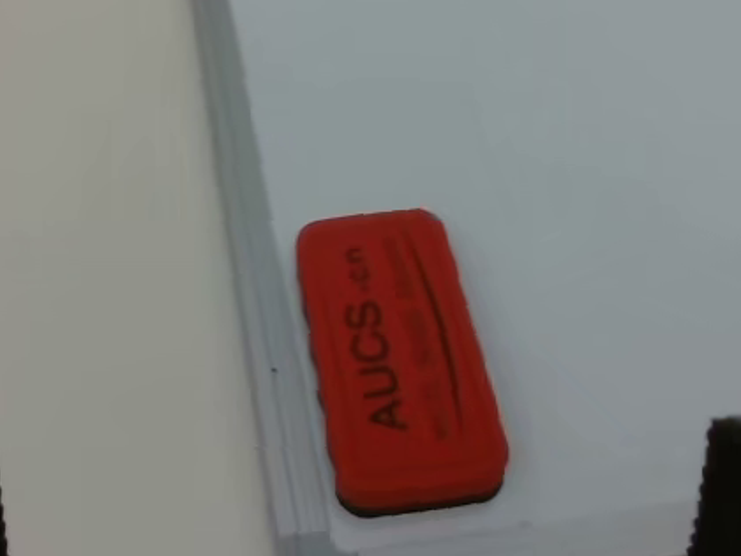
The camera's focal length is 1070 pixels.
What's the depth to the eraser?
0.374 m
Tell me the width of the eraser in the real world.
0.058 m
